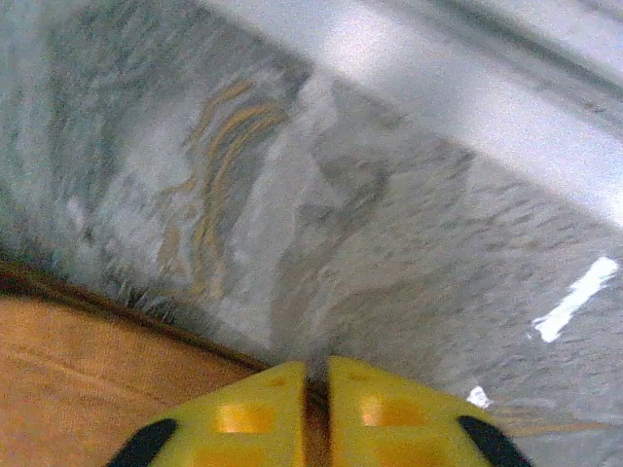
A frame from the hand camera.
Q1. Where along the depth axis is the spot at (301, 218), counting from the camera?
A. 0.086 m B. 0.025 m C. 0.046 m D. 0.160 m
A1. A. 0.086 m

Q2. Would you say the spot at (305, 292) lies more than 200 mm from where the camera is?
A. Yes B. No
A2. B. No

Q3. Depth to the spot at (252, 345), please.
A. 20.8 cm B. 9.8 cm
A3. B. 9.8 cm

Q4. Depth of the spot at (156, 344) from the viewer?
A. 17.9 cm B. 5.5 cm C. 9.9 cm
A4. C. 9.9 cm

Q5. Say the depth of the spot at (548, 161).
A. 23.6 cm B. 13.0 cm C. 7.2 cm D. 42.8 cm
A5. C. 7.2 cm

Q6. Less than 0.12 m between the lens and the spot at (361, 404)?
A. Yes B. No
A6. A. Yes

